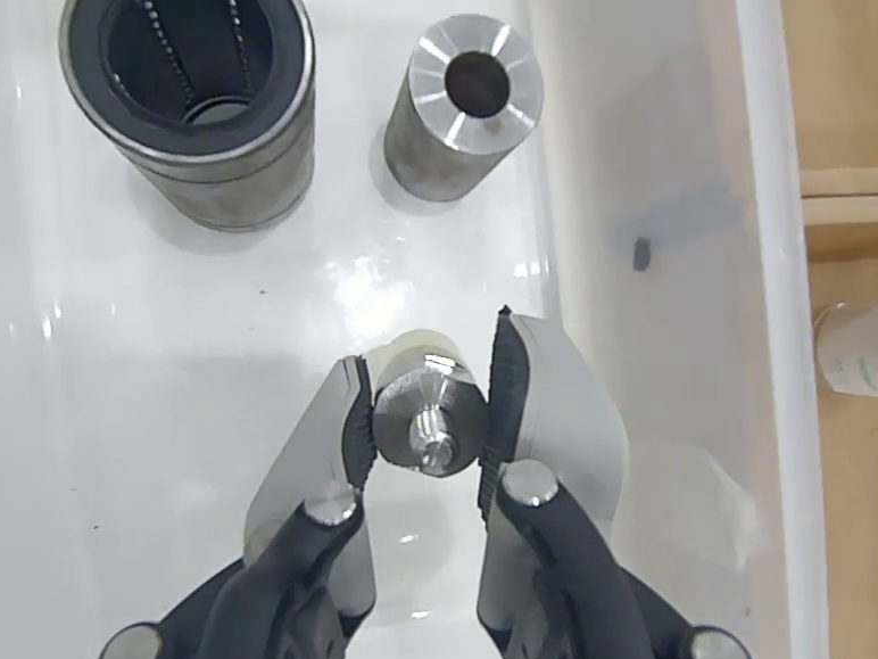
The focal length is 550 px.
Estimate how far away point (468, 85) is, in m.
0.149
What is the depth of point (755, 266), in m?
0.114
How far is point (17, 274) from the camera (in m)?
0.166
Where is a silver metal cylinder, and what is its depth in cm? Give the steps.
Position in the image: (471, 96)
Edge pixels: (400, 88), (529, 132)
Size in the image = √((529 - 400)² + (132 - 88)²) = 136 px
Real size ≈ 3.7 cm
Distance from the camera = focal length × real size / size in the image = 550 × 3.7 / 136 = 15.0 cm
